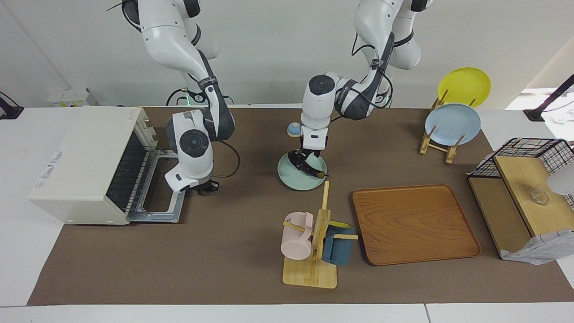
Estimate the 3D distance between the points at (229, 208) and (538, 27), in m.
2.061
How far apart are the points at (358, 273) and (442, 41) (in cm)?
155.6
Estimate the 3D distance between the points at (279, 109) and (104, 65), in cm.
127.3
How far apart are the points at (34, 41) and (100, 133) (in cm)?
124.2
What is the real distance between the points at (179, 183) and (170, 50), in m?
0.346
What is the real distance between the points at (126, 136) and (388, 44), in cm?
82.8
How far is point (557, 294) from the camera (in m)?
0.816
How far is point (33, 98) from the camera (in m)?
1.905
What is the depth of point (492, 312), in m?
0.784
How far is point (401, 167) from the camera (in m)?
1.065
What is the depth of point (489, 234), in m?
0.916
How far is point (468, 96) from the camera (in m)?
1.125
